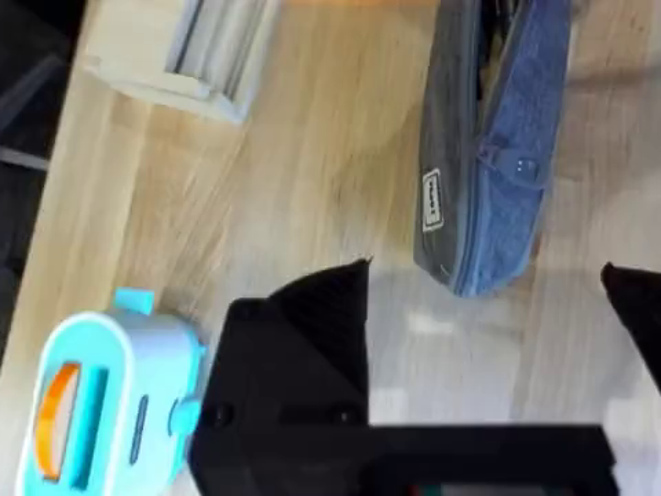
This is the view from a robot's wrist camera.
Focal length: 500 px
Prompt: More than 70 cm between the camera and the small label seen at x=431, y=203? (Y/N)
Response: N.

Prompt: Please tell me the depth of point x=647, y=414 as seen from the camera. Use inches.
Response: 11.8 in.

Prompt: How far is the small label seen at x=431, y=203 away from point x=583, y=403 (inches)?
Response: 6.4 in.

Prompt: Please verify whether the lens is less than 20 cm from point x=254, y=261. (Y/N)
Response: N.

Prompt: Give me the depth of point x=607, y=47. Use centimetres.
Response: 33.4 cm.

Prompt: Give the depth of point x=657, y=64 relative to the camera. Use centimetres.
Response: 32.3 cm.

